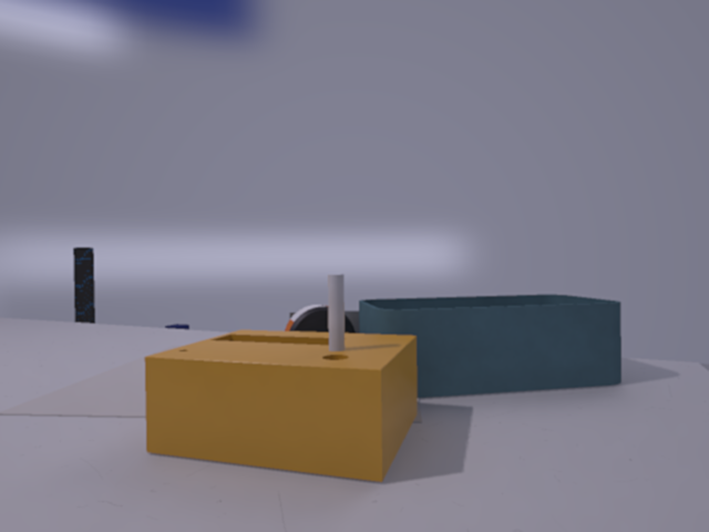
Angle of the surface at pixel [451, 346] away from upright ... 0 degrees
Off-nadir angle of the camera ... 89 degrees
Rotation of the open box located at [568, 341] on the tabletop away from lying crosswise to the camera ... 10 degrees
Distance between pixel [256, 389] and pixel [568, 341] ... 34.8 centimeters
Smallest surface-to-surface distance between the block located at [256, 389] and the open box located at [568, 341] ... 4.0 centimeters
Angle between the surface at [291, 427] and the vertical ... 0 degrees
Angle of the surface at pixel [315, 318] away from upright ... 1 degree
